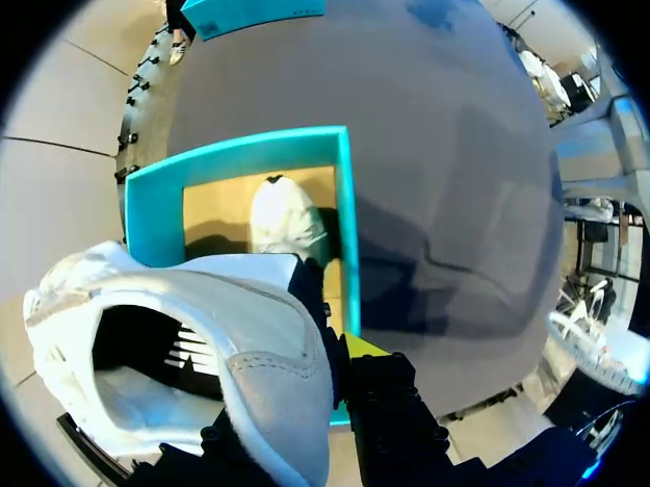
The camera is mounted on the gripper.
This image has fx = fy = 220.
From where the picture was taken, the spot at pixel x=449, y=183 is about 33.6 centimeters away.
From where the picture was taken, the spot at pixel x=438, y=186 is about 33.7 centimeters away.
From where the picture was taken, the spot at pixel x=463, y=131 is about 32.4 centimeters away.
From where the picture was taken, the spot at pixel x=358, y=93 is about 32.3 centimeters away.
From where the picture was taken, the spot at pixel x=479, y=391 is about 38.2 centimeters away.
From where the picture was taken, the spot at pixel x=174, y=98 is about 32.5 centimeters away.
